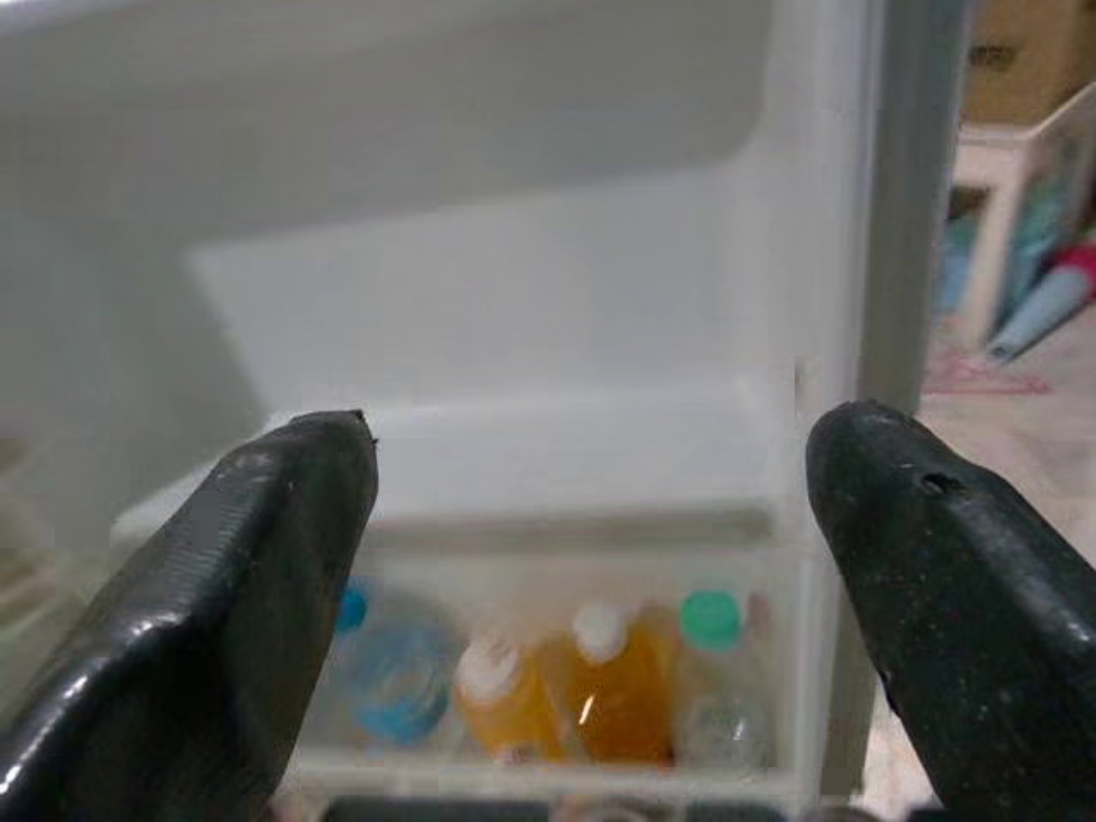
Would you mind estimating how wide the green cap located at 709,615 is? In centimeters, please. 3.1 cm
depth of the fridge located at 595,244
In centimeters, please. 29.5 cm
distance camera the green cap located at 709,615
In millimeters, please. 360 mm
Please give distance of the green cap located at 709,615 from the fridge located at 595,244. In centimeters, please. 20.2 cm
